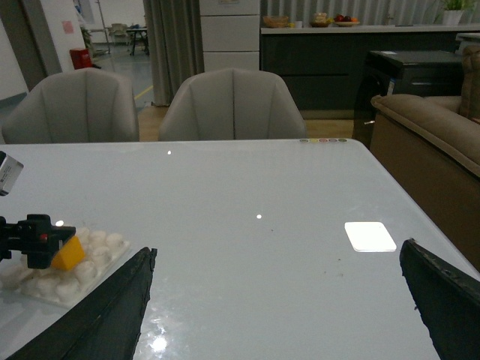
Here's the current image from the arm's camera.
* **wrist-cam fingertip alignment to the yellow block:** Left 9.4 inches, down 8.4 inches.
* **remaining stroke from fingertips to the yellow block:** 8.7 inches.
